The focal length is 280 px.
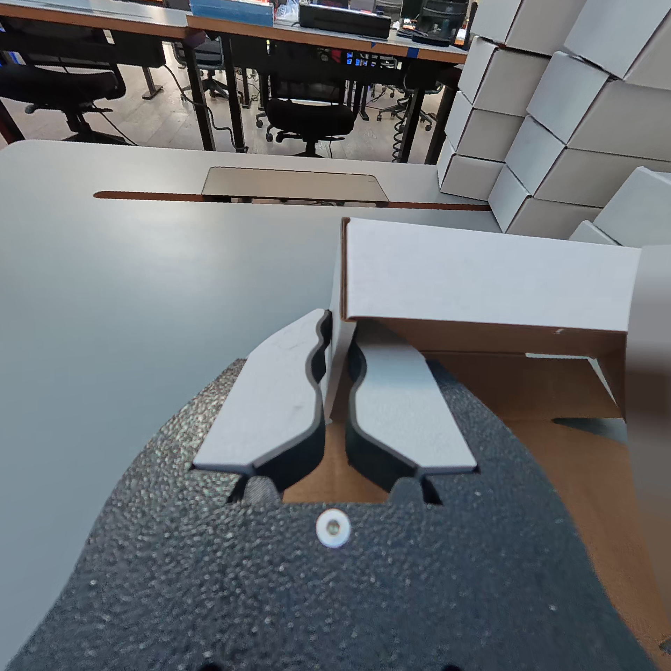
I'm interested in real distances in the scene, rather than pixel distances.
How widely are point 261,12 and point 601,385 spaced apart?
161.6cm

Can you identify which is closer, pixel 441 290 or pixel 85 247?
pixel 441 290

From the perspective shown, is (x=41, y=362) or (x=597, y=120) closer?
(x=41, y=362)

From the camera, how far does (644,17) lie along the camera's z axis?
0.21 meters

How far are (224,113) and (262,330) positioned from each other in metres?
3.88

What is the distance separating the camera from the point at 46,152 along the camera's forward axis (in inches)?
15.46

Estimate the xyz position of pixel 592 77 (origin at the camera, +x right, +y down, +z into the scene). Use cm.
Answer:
(23.4, -23.5, 25.6)

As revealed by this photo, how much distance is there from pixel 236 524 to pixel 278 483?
0.80 inches

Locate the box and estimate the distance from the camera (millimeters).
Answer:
(486, 276), 99 millimeters

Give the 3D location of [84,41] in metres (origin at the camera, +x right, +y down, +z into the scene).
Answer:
(-1.017, -1.191, 1.142)

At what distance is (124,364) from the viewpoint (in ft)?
0.64

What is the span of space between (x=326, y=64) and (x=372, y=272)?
5.620 ft

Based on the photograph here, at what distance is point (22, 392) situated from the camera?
0.17m

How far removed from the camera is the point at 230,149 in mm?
2436

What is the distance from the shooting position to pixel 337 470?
16.4 centimetres

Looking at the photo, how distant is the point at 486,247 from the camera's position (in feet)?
0.35

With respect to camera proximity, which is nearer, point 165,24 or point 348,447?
point 348,447

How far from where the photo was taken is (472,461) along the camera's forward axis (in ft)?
0.21
